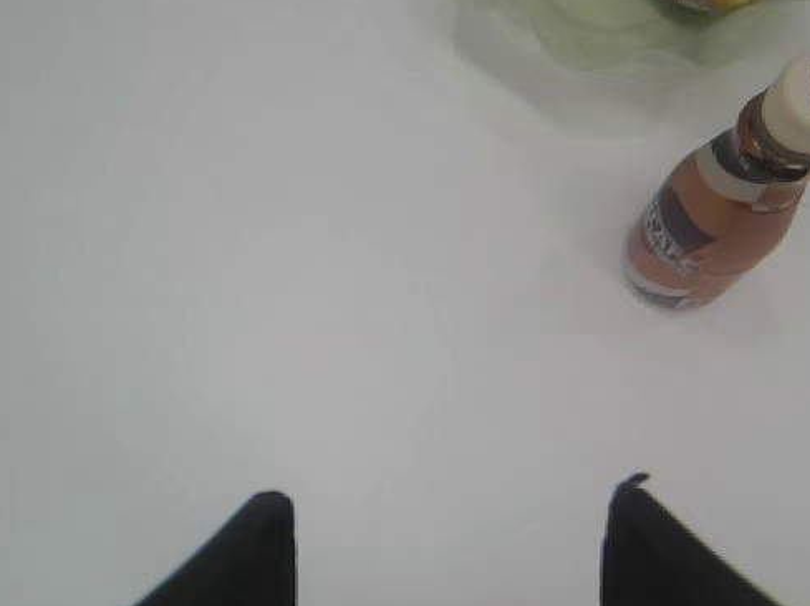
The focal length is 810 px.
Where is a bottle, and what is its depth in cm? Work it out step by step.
Pixel: (723, 211)
Opposite edges: (709, 142), (789, 223)
Apparent size = √((789 - 709)² + (223 - 142)²) = 114 px
Actual size ≈ 4.9 cm
Distance from the camera = focal length · actual size / apparent size = 810 · 4.9 / 114 = 34.8 cm
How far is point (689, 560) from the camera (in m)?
0.10
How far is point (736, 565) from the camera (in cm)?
40.1
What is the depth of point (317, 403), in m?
0.42
